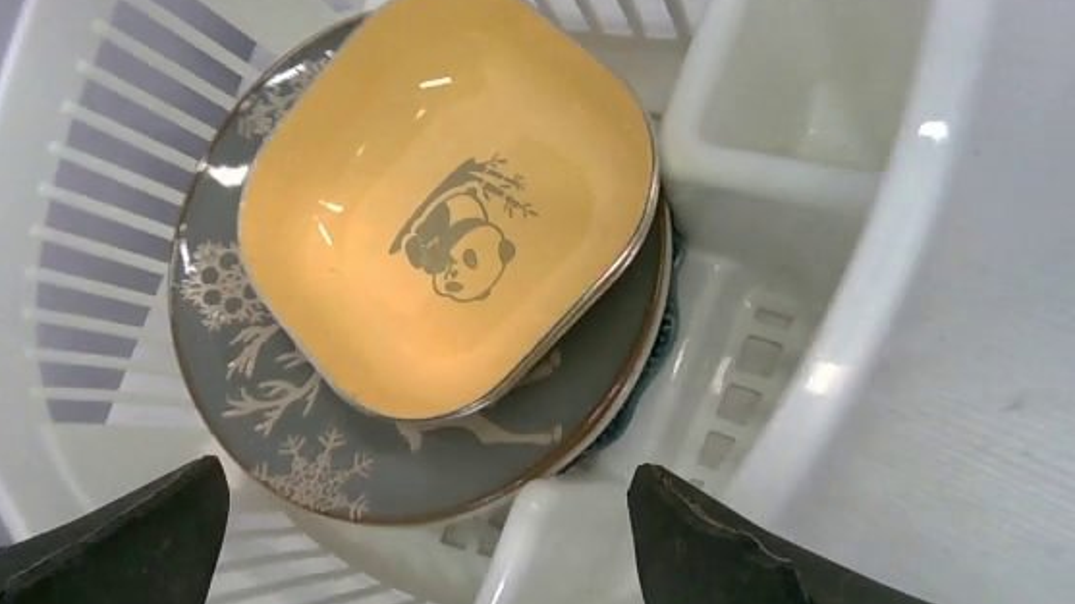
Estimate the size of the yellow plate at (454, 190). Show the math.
Actual size ≈ 14.0 cm
Opposite edges: (309, 356), (578, 48)
Size in pixels = √((578 − 309)² + (356 − 48)²) = 409 px
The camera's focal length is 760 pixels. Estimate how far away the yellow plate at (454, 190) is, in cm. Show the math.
Depth = focal length × actual size ÷ size in pixels = 760 × 14.0 ÷ 409 = 26.0 cm
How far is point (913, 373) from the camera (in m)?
0.288
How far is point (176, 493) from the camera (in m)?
0.124
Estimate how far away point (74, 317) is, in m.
0.402
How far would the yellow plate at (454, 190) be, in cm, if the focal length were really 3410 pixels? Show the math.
Depth = focal length × actual size ÷ size in pixels = 3410 × 14.0 ÷ 409 = 116.7 cm
